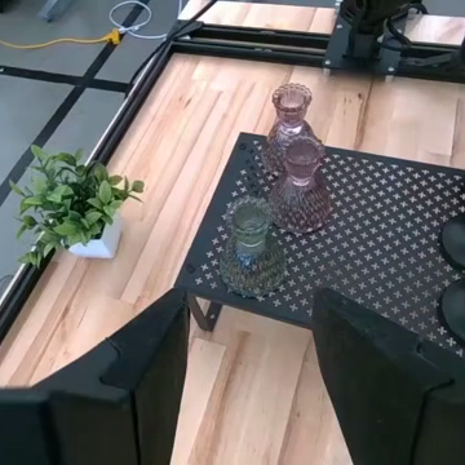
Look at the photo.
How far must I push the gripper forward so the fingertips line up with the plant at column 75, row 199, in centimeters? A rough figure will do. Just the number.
40

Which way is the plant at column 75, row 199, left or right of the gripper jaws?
left

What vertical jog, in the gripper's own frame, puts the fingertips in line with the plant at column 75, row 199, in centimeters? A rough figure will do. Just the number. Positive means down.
8

